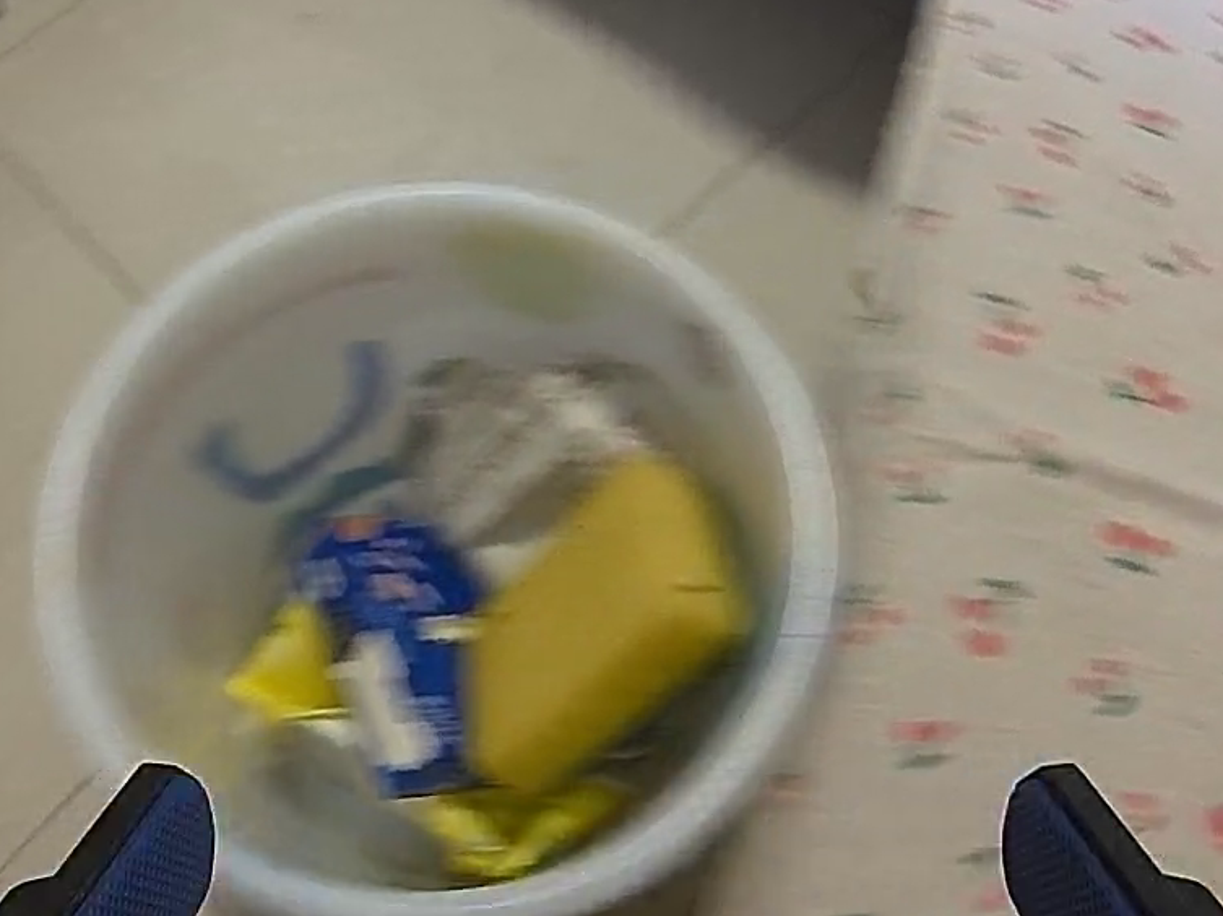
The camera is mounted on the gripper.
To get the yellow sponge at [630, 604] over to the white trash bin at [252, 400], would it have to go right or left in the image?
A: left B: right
A
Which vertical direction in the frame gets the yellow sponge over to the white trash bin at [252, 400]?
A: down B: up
B
